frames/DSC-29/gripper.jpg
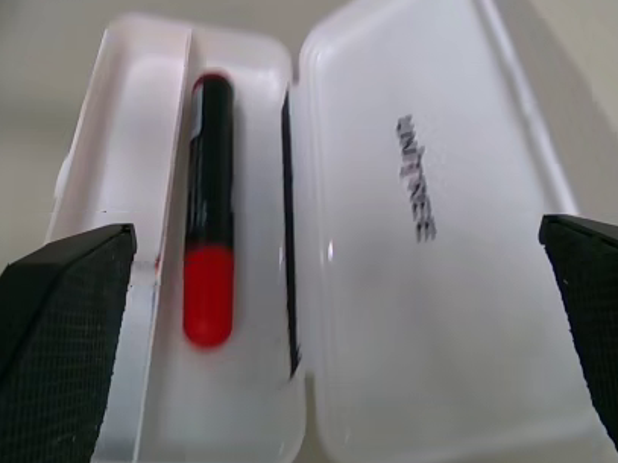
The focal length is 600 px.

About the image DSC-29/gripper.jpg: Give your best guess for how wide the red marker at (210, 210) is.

~16 mm

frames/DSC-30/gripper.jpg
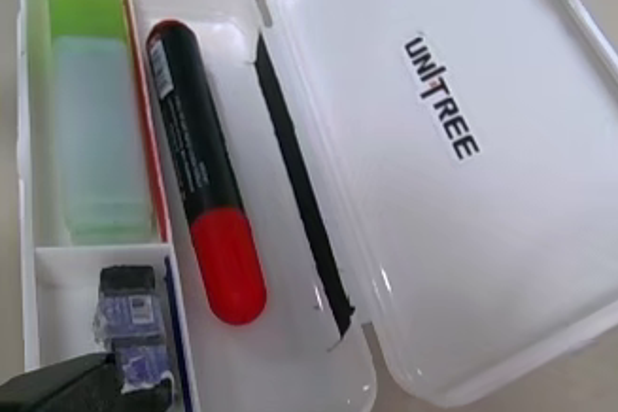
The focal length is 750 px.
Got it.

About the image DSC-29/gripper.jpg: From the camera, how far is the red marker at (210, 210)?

~214 mm

